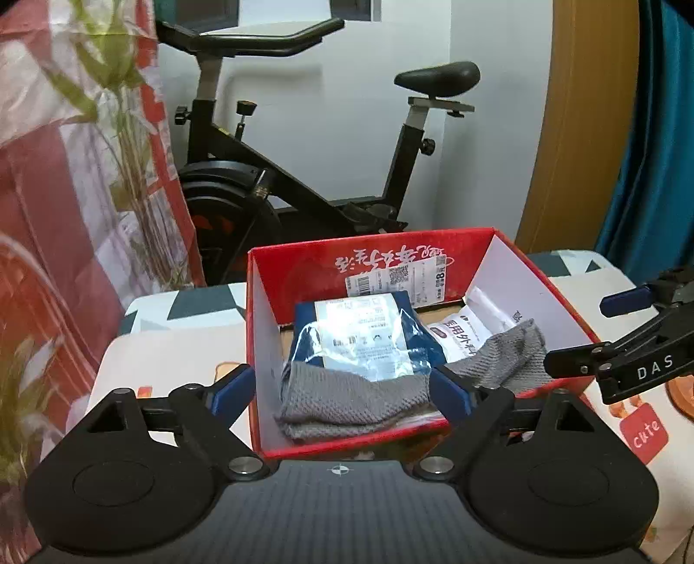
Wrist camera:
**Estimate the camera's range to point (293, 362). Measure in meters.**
0.254

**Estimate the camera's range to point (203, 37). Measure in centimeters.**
43.7

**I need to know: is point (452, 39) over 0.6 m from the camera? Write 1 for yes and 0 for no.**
1

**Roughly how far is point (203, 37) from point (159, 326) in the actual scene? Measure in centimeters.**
54.2

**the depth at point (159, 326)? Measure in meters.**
0.409

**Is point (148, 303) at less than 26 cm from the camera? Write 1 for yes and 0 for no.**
0

